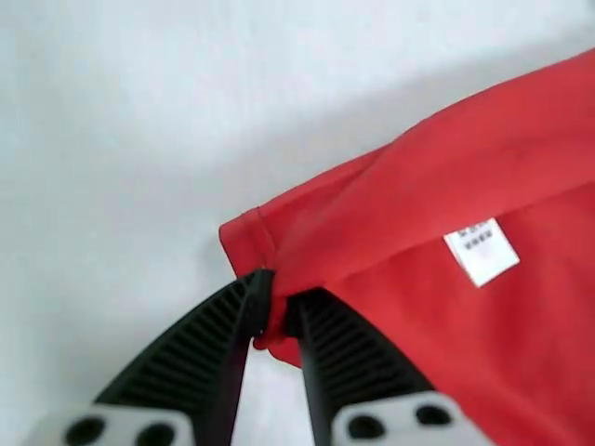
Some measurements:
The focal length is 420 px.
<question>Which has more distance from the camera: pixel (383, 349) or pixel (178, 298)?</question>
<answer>Pixel (178, 298).</answer>
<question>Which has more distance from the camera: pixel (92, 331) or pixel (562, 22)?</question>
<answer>Pixel (92, 331).</answer>
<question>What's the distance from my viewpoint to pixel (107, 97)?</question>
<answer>Around 0.172 metres.</answer>
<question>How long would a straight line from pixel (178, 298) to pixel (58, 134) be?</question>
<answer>Around 0.085 metres.</answer>
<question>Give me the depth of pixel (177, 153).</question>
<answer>Around 0.174 metres.</answer>
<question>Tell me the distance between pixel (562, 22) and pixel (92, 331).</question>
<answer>Around 0.230 metres.</answer>
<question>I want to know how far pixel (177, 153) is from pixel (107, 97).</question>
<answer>Around 0.036 metres.</answer>
